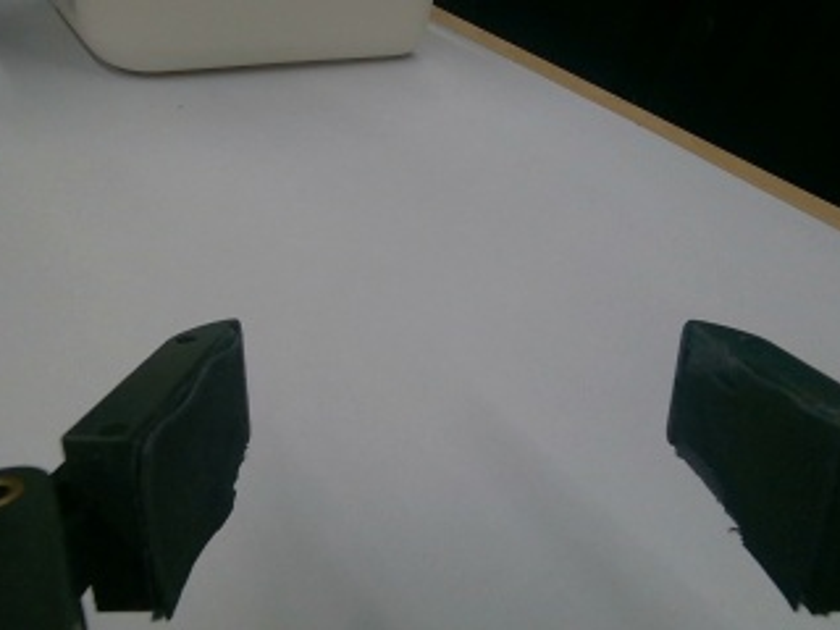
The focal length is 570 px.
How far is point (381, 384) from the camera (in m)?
0.195
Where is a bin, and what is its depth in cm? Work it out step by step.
Position in the image: (250, 30)
Endpoints: (80, 36), (421, 36)
Span in pixels = 421 - 80 = 341 px
True span ≈ 23.0 cm
Distance from the camera = focal length × true span / span in pixels = 570 × 23.0 / 341 = 38.4 cm
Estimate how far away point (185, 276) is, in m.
0.217
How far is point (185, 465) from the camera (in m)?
0.072
